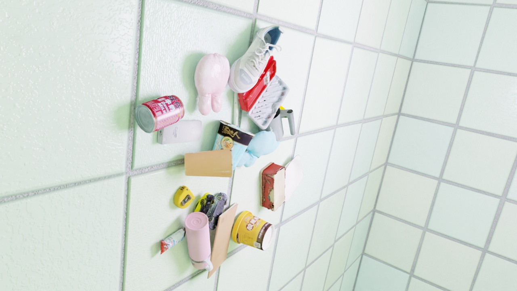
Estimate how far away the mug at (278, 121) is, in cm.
121.6
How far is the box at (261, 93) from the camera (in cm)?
114.4
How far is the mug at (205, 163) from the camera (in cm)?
97.6
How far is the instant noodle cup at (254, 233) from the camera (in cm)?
129.1
